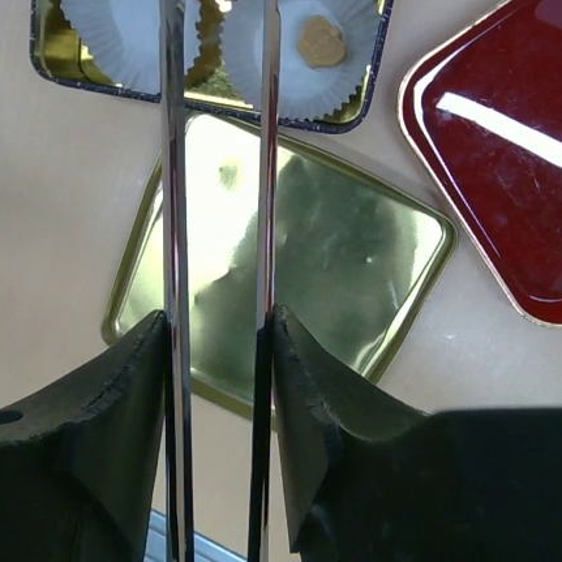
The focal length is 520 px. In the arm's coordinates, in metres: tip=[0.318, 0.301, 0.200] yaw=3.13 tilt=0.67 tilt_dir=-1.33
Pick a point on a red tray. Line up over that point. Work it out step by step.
Red tray: at (524, 115)
Spot straight below the gripper: (284, 221)
Gap right in the image ≈ 0.125 m
Gap up in the image ≈ 0.059 m
Image right, in the arm's axes = (cos(yaw), sin(yaw)) = (cos(3.13), sin(3.13)) = (-1.000, 0.012)
Image up, in the arm's axes = (-sin(yaw), cos(yaw)) = (-0.012, -1.000)
Move = gap right × image right + gap up × image up = 0.125 × (-1.000, 0.012) + 0.059 × (-0.012, -1.000) = (-0.126, -0.057) m
Goal = tip + move = (0.318, 0.301) + (-0.126, -0.057) = (0.192, 0.244) m
Length of the move = √((-0.126)² + (-0.057)²) = 0.138 m
Lined up already (within 0.02 m)? 0.138 ≥ 0.02, so no
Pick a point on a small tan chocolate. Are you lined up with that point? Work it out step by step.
Small tan chocolate: at (321, 47)
Spot straight below the gripper: (284, 221)
Gap right in the image ≈ 0.021 m
Gap up in the image ≈ 0.093 m
Image right, in the arm's axes = (cos(yaw), sin(yaw)) = (cos(3.13), sin(3.13)) = (-1.000, 0.012)
Image up, in the arm's axes = (-sin(yaw), cos(yaw)) = (-0.012, -1.000)
Move = gap right × image right + gap up × image up = 0.021 × (-1.000, 0.012) + 0.093 × (-0.012, -1.000) = (-0.022, -0.093) m
Goal = tip + move = (0.318, 0.301) + (-0.022, -0.093) = (0.296, 0.208) m
Length of the move = √((-0.022)² + (-0.093)²) = 0.096 m
Lined up (within 0.02 m)? 0.096 ≥ 0.02, so no
